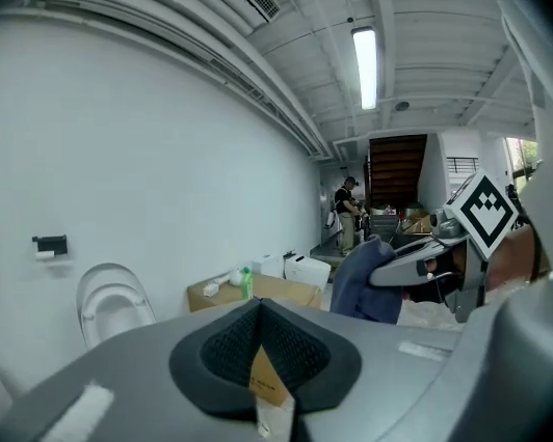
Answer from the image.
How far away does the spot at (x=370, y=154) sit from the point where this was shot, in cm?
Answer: 308.3
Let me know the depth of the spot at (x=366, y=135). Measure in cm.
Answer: 249.0
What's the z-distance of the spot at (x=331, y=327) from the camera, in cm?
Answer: 6.9
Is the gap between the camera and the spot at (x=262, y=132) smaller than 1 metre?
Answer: no
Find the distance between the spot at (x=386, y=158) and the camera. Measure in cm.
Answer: 302.0
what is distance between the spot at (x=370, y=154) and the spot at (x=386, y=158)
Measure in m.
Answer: 0.372
